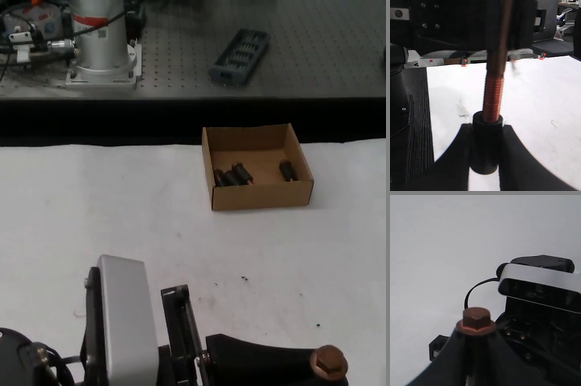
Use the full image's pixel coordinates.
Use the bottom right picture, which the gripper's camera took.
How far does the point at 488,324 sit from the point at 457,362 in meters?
0.025

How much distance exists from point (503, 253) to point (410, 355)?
0.363m

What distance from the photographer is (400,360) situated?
0.484 m

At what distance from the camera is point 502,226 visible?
604 mm

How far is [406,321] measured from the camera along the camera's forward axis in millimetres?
657

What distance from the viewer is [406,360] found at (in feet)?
1.597

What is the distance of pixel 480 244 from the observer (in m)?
0.632

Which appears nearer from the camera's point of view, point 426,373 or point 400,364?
point 426,373

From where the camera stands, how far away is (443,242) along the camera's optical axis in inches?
25.48

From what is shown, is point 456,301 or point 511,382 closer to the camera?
point 511,382

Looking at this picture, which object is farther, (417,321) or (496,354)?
(417,321)

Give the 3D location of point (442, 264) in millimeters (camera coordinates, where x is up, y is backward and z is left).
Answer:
(81, -671, 133)

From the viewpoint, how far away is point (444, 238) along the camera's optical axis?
643mm

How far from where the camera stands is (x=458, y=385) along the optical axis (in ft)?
0.225

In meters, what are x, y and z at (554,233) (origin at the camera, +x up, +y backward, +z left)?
(0.151, -0.586, -0.181)

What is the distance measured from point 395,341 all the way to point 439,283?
21.9cm

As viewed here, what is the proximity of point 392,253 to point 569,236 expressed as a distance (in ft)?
1.721
